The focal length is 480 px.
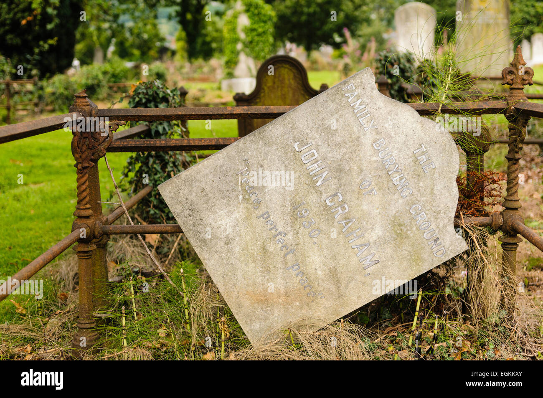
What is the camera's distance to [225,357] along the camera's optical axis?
2471mm

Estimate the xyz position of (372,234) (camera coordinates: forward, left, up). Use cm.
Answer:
(239, -50, -18)

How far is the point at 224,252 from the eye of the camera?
242cm

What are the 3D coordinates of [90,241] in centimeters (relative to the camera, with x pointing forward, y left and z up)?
(254, 96, -22)

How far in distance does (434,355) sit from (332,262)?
72 centimetres

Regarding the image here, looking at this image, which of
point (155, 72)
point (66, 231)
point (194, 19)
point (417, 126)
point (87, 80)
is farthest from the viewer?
point (194, 19)

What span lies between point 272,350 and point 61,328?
1.34 m

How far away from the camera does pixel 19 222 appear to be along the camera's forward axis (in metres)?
4.86

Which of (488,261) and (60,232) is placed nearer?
(488,261)

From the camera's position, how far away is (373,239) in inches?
94.3

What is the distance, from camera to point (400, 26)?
15359mm

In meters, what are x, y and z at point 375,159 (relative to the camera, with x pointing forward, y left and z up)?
(2.40, -0.52, 0.20)

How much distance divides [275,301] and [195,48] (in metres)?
29.1

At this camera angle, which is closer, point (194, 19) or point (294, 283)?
point (294, 283)

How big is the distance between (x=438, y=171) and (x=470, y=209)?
46 centimetres

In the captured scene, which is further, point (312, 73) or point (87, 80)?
point (312, 73)

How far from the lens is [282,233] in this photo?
7.91ft

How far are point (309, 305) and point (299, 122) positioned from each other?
3.04 ft

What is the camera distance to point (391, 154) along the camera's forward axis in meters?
2.40

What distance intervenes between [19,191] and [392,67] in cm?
476

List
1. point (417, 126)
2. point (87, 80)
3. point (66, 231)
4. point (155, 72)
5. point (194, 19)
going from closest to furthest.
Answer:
point (417, 126) < point (66, 231) < point (87, 80) < point (155, 72) < point (194, 19)

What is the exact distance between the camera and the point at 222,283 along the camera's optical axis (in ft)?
7.97

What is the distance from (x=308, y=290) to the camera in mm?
2426
